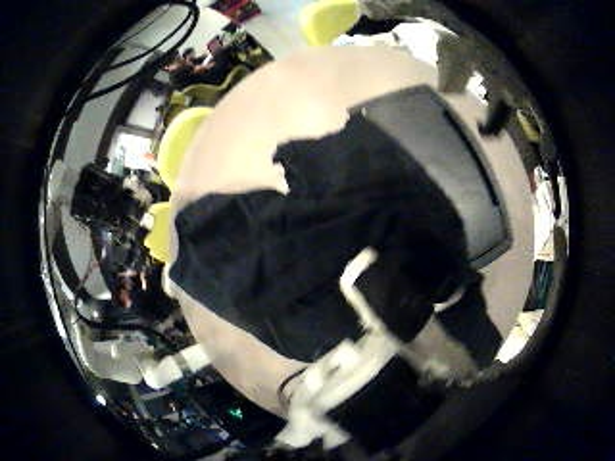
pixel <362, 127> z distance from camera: 13 cm
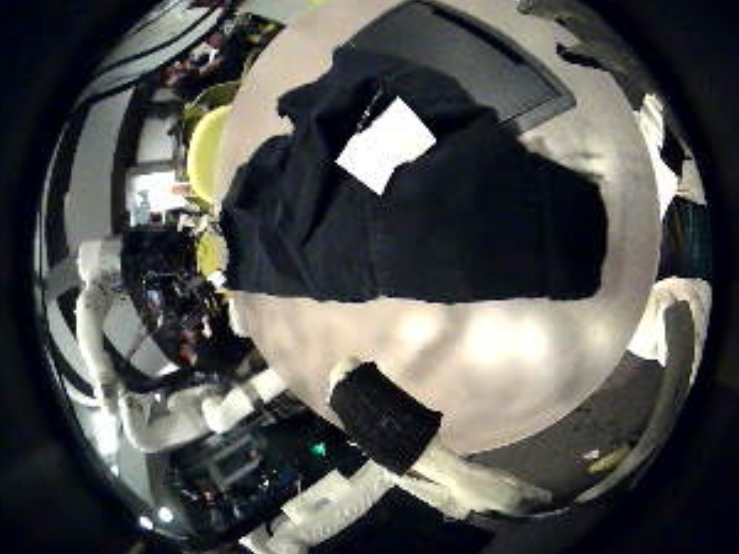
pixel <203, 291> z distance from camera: 26 cm
